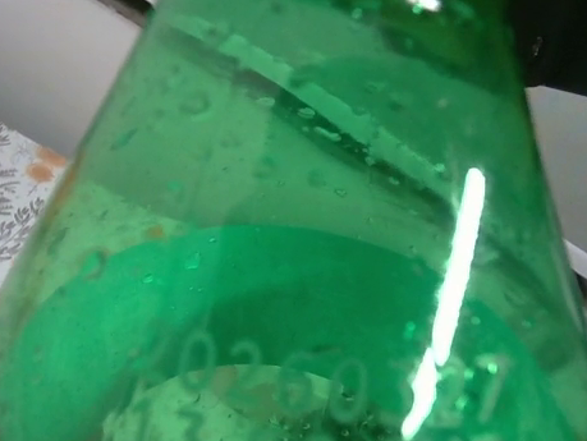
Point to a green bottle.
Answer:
(285, 258)

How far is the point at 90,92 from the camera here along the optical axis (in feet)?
2.227

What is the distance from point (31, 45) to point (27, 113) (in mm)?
99

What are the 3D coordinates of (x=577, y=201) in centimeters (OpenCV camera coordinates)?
(35.4, -2.3, 65.8)

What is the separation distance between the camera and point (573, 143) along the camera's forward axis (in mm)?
618

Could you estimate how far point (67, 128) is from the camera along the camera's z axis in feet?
2.333

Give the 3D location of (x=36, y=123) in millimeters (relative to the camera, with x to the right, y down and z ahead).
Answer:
(-375, -142, 713)

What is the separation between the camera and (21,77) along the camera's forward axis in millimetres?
681

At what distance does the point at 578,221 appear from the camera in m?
0.672

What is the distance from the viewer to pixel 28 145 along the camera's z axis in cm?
58.2

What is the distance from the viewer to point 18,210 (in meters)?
0.507

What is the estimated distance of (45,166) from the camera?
57.2cm
